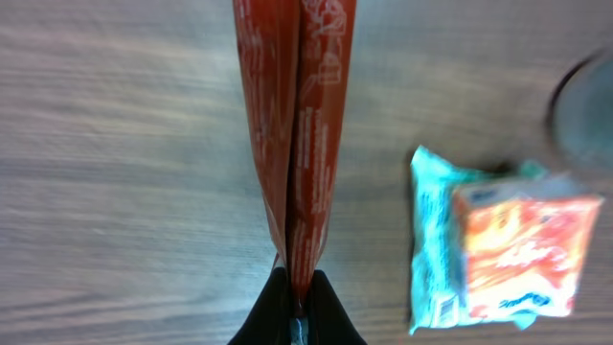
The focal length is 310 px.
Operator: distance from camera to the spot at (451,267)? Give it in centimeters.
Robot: The camera is 17.1 cm from the spot at (451,267).
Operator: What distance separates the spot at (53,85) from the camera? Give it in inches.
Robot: 6.5 in.
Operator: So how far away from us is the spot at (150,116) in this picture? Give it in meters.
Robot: About 0.172 m from the camera.
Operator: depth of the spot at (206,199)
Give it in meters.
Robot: The spot at (206,199) sits about 0.188 m away.
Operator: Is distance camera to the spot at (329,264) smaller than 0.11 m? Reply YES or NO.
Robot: NO
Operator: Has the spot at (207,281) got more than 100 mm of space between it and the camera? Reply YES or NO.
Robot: YES
